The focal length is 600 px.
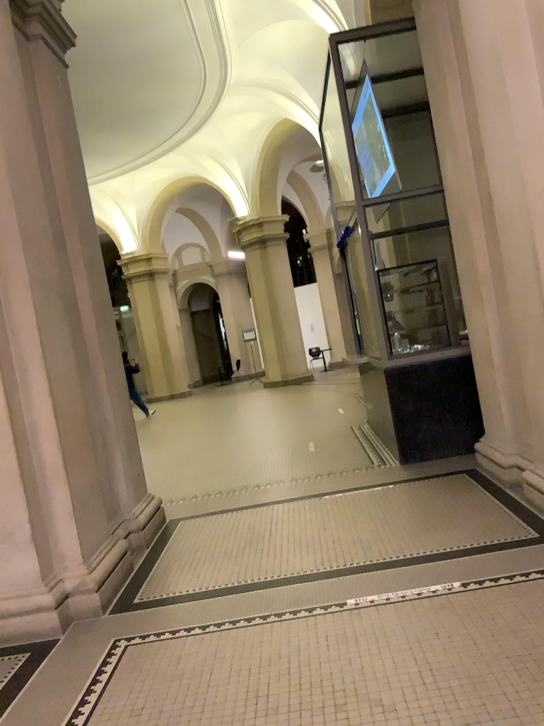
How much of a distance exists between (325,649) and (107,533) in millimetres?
2012

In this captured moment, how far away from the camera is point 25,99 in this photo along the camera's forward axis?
391cm

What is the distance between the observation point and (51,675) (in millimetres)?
2902

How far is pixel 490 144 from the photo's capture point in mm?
3775

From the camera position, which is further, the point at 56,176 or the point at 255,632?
the point at 56,176

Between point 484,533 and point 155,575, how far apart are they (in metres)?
2.10

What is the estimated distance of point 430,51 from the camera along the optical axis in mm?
4457

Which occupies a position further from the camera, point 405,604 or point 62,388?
point 62,388

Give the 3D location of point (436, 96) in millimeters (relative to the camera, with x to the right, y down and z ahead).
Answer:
(1263, -1970, 4605)

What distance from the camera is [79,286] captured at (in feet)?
14.8

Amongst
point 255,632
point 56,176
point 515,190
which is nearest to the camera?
point 255,632

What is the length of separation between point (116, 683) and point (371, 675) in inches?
45.4

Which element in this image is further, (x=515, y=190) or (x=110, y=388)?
(x=110, y=388)

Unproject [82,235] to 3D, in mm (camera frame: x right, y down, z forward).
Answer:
(-1503, -953, 4816)

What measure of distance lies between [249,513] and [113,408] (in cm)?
139

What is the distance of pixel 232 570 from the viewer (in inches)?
150

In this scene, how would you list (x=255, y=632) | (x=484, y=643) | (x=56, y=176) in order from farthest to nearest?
(x=56, y=176)
(x=255, y=632)
(x=484, y=643)

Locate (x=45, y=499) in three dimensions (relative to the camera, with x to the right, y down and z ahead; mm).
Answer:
(-1320, 843, 3537)

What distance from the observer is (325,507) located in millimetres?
4754

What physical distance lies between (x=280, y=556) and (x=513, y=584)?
1.47 metres

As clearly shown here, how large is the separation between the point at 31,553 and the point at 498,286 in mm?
3576

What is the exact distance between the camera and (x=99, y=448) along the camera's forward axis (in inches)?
171

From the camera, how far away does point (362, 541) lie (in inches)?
154
